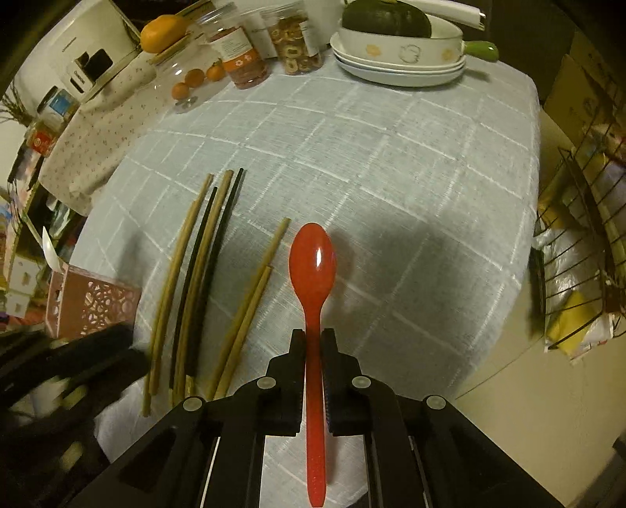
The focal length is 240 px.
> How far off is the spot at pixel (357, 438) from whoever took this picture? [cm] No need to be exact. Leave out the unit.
14
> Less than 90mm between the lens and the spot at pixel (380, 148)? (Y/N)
N
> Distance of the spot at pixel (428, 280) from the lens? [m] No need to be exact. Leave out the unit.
0.16
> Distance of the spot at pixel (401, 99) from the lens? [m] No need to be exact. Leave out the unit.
0.20
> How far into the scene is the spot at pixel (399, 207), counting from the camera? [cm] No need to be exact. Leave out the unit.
17
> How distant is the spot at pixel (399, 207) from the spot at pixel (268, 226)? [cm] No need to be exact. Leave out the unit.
11
